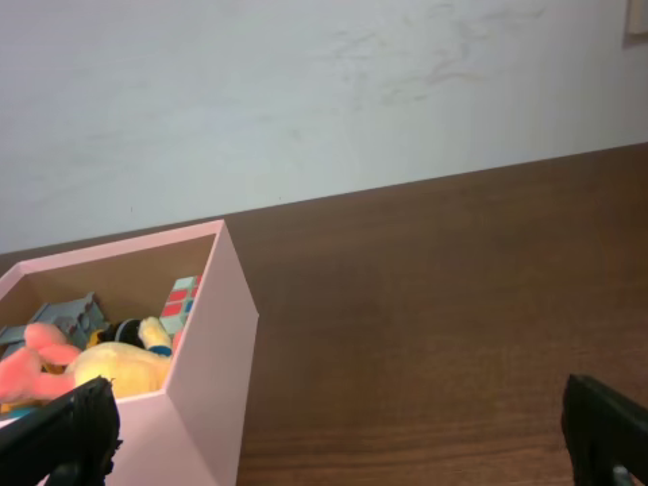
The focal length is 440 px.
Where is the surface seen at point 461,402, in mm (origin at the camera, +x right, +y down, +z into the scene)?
(91, 106, 289)

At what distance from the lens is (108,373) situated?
28.3cm

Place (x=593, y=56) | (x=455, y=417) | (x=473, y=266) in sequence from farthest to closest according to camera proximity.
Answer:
(x=593, y=56)
(x=473, y=266)
(x=455, y=417)

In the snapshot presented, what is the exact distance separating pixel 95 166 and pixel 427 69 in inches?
18.63

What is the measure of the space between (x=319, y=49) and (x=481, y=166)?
0.267 metres

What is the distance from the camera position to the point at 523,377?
0.295 meters

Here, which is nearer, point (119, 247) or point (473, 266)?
point (119, 247)

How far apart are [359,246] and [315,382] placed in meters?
0.191

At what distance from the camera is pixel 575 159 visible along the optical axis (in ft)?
1.849

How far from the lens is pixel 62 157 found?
616mm

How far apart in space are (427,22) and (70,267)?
1.518 ft

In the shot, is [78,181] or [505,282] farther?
[78,181]

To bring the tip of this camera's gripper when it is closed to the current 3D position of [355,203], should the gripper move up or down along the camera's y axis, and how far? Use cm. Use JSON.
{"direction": "up", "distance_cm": 8.8}

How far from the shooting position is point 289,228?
563 millimetres

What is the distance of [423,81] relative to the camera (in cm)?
54.6

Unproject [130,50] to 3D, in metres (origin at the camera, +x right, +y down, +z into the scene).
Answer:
(-0.241, -0.240, 0.543)

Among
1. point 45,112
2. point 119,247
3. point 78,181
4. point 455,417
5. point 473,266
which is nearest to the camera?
point 455,417

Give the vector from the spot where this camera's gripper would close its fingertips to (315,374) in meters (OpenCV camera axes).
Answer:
(-0.007, 0.067, 0.242)

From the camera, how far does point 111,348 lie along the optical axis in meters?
0.294

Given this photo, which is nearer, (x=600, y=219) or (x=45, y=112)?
(x=600, y=219)

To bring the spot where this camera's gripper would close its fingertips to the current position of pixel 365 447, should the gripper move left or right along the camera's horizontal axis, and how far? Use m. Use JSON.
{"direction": "right", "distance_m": 0.025}

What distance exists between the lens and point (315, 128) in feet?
1.914

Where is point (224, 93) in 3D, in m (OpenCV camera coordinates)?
(-0.128, -0.193, 0.565)

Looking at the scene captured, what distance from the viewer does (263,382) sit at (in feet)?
1.120

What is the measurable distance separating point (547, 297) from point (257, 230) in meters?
0.356

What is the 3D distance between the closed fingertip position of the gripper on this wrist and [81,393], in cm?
4.9

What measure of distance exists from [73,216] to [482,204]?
0.586 meters
